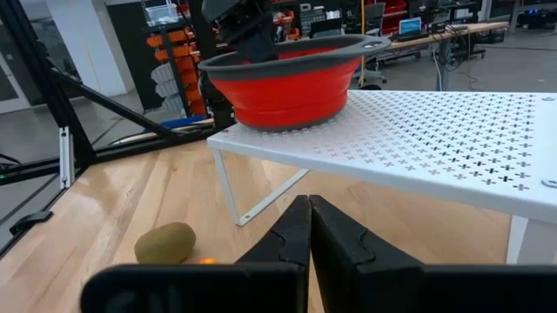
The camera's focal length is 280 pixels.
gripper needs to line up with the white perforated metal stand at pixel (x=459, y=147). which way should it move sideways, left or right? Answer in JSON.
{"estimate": "right"}
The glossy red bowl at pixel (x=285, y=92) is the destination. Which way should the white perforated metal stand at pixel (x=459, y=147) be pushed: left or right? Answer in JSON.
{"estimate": "left"}
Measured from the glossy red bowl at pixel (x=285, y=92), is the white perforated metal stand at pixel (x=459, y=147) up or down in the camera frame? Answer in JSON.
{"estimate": "down"}
